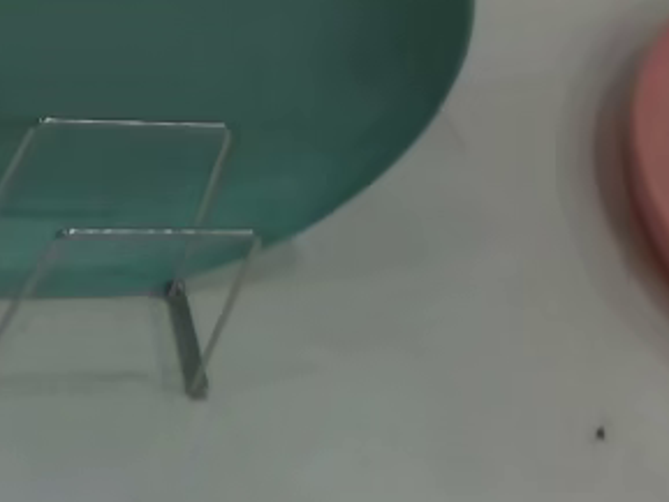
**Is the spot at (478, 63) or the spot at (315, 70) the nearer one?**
the spot at (315, 70)

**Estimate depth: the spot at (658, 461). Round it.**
roughly 21 in

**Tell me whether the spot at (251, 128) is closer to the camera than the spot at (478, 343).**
yes

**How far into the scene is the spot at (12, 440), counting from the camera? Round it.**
roughly 17 in

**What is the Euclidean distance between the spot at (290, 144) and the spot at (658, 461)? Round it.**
roughly 8 in

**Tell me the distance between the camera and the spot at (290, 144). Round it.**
roughly 18 in

